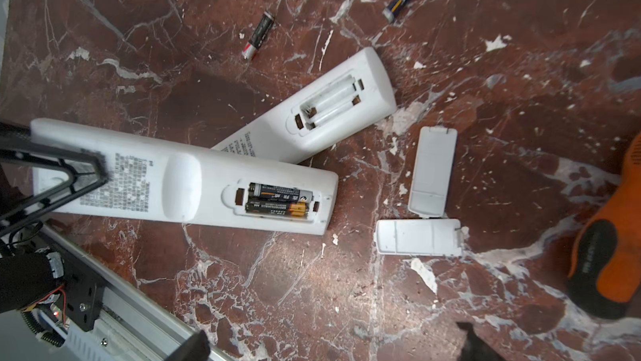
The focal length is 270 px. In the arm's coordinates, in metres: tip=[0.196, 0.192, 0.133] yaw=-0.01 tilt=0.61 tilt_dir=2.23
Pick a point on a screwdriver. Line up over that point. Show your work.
Screwdriver: pixel (619, 239)
Going straight down, the gripper lands at: (391, 262)
Offset right in the image ≈ 0.123 m
Offset up in the image ≈ 0.027 m
Image right, in the arm's axes = (cos(yaw), sin(yaw)) = (cos(-0.01), sin(-0.01)) = (1.000, -0.010)
Image up, in the arm's axes = (-sin(yaw), cos(yaw)) = (0.010, 1.000)
Move = offset right × image right + offset up × image up = 0.123 × (1.000, -0.010) + 0.027 × (0.010, 1.000) = (0.123, 0.026) m
Goal = tip + move = (0.196, 0.192) + (0.123, 0.026) = (0.319, 0.218) m
Distance to move = √(0.123² + 0.026²) = 0.126 m
Lined up already (within 0.02 m)? 0.126 ≥ 0.02, so no
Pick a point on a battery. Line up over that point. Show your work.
Battery: pixel (267, 19)
Going straight down, the gripper lands at: (391, 262)
Offset right in the image ≈ -0.107 m
Offset up in the image ≈ 0.196 m
Image right, in the arm's axes = (cos(yaw), sin(yaw)) = (cos(-0.01), sin(-0.01)) = (1.000, -0.010)
Image up, in the arm's axes = (-sin(yaw), cos(yaw)) = (0.010, 1.000)
Move = offset right × image right + offset up × image up = -0.107 × (1.000, -0.010) + 0.196 × (0.010, 1.000) = (-0.105, 0.197) m
Goal = tip + move = (0.196, 0.192) + (-0.105, 0.197) = (0.091, 0.389) m
Distance to move = √((-0.105)² + 0.197²) = 0.223 m
Lined up already (within 0.02 m)? 0.223 ≥ 0.02, so no
